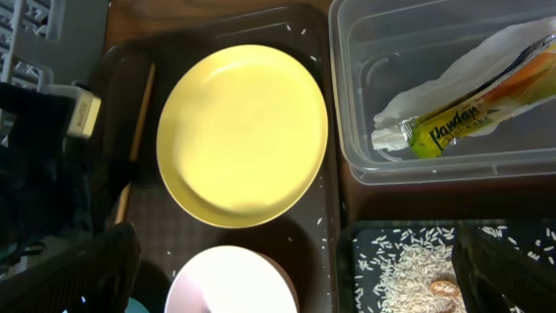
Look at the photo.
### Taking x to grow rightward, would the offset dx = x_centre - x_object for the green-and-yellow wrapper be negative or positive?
Negative.

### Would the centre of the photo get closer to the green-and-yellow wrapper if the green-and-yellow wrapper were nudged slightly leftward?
Yes.

